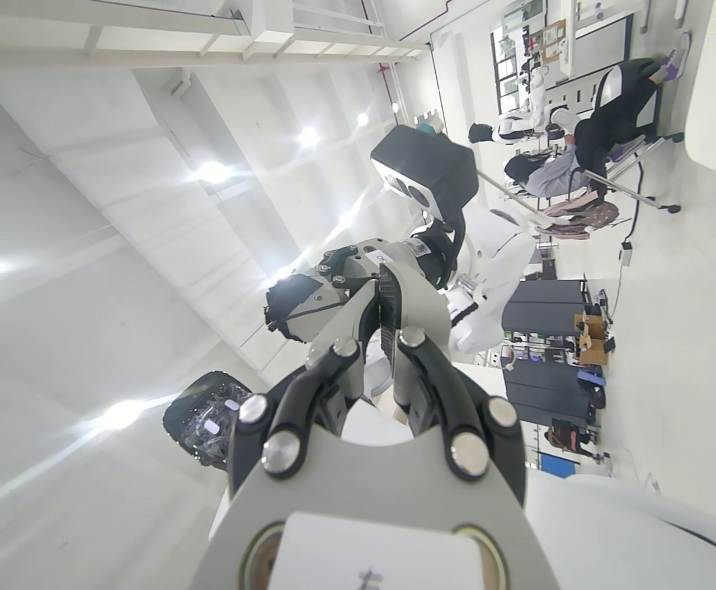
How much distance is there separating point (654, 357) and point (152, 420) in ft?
19.414

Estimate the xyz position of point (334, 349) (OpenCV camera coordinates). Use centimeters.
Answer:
(-1.5, 2.5, 8.4)

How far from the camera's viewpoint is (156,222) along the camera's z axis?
3.563 metres

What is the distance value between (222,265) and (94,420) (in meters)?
2.564

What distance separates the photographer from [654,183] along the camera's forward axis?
199.3cm

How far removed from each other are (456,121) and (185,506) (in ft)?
30.475

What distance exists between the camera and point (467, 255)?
242 mm

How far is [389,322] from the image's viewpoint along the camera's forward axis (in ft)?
0.364

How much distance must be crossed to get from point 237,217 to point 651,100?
5.060 m

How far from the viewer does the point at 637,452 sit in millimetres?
2700

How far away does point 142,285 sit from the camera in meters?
3.653

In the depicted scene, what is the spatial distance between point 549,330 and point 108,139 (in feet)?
22.712

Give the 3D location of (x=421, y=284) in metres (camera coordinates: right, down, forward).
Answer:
(0.017, 0.003, 0.104)

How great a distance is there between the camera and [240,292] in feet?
14.280

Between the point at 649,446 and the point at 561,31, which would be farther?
the point at 649,446

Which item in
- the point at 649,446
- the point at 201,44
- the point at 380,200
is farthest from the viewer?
the point at 380,200

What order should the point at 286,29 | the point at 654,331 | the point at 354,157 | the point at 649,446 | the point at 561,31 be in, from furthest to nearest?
the point at 354,157, the point at 286,29, the point at 649,446, the point at 654,331, the point at 561,31

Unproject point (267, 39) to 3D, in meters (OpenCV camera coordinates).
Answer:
(-1.814, -3.827, 4.040)

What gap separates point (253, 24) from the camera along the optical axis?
383.2cm

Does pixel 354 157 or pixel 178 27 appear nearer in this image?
pixel 178 27

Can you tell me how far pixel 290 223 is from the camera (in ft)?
15.794

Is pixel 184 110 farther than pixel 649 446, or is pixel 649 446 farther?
pixel 184 110

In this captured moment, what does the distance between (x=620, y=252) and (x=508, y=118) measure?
193.2 centimetres
